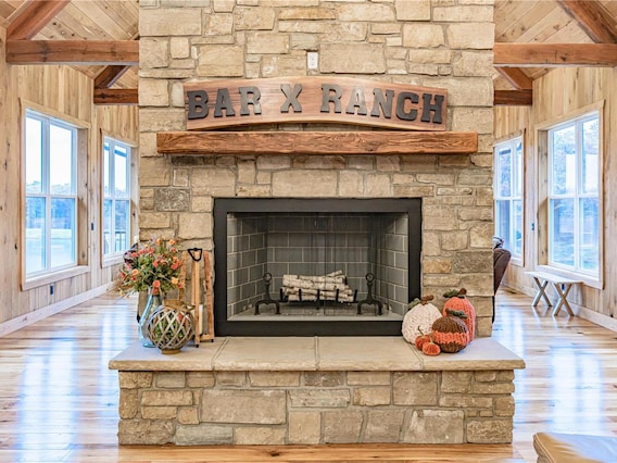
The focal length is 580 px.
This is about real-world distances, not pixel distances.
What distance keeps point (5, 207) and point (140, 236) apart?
9.52 ft

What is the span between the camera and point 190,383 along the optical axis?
3.00 m

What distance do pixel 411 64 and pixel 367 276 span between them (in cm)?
138

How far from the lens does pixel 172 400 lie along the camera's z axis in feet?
9.82

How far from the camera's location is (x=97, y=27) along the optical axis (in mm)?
6683

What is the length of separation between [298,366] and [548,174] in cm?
574

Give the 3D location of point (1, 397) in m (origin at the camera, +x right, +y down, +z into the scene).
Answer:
(-1.94, 1.05, 3.66)

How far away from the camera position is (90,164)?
7590 mm

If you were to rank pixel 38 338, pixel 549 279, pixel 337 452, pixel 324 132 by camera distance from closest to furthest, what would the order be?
pixel 337 452 → pixel 324 132 → pixel 38 338 → pixel 549 279

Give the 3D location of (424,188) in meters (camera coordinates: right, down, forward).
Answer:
(0.71, -0.26, 3.53)

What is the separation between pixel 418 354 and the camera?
3.11m

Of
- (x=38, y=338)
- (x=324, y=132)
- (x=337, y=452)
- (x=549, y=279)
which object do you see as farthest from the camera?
(x=549, y=279)

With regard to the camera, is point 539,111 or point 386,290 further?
point 539,111

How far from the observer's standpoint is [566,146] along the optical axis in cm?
703

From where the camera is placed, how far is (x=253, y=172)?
11.6 ft

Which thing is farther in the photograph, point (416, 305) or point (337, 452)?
point (416, 305)

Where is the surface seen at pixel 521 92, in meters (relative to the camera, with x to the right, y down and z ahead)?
(2.81, -1.82, 7.58)

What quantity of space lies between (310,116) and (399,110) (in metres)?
0.54

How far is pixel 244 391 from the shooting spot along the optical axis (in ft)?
9.81

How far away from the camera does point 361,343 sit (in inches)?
132

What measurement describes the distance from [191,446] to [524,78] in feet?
21.4

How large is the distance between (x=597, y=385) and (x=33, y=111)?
231 inches
